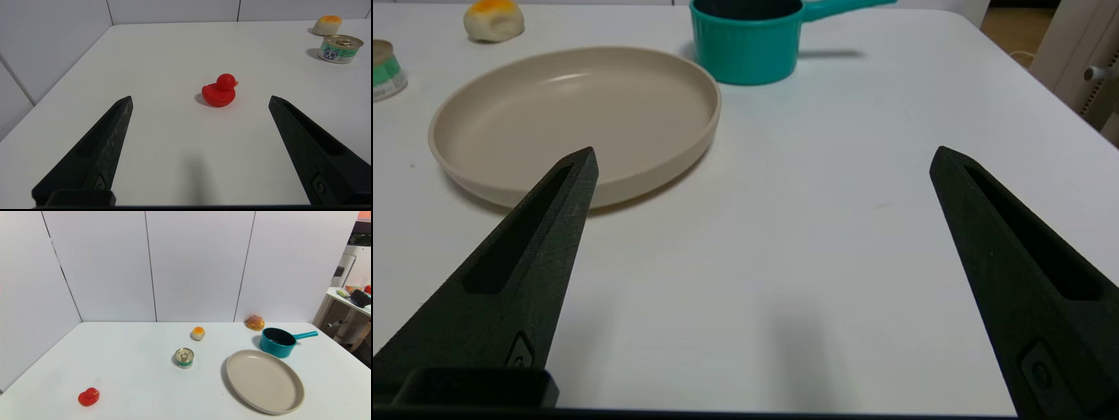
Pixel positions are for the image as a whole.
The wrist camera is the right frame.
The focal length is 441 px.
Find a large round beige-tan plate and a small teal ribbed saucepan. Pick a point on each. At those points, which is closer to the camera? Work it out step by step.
Large round beige-tan plate: at (491, 184), depth ≈ 26.1 cm
Small teal ribbed saucepan: at (748, 39), depth ≈ 39.7 cm
Comparison: 26.1 < 39.7
Closer: large round beige-tan plate
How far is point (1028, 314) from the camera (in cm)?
8.1
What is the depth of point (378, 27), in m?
0.549
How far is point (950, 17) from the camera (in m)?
0.599
